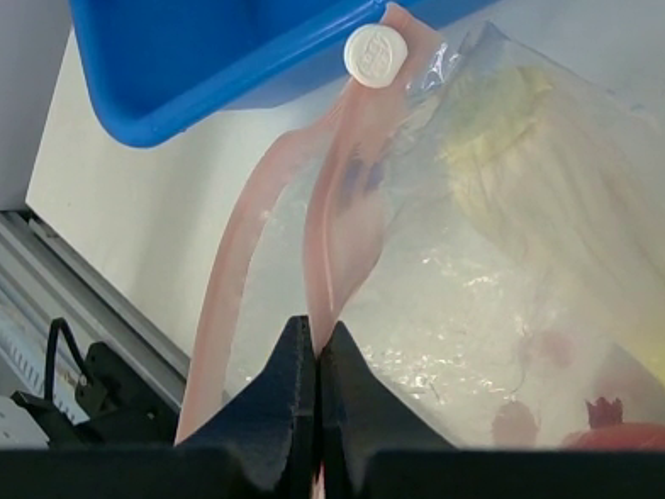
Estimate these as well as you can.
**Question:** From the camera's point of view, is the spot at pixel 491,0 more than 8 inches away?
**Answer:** Yep.

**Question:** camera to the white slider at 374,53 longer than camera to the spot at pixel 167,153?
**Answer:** Nope.

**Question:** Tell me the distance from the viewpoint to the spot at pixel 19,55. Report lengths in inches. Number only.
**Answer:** 24.4

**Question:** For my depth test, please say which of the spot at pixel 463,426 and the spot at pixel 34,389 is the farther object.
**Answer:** spot at pixel 34,389

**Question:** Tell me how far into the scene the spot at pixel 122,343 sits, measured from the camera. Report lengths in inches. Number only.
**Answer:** 22.8

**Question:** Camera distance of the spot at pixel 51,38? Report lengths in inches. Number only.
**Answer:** 25.0

